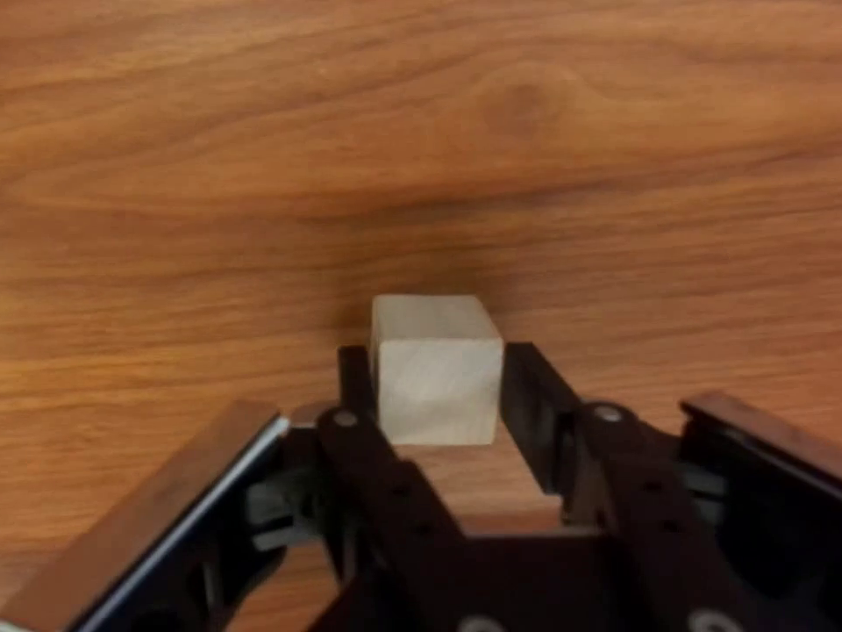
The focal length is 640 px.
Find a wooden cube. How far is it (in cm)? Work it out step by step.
Position in the image: (440, 391)
Opposite edges: (371, 369), (501, 371)
Size in the image = √((501 − 371)² + (371 − 369)²) = 130 px
Real size ≈ 3.0 cm
Depth = focal length × real size / size in the image = 640 × 3.0 / 130 = 14.8 cm
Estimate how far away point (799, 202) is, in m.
0.163
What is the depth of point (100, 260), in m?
0.172
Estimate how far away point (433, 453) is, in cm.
19.3
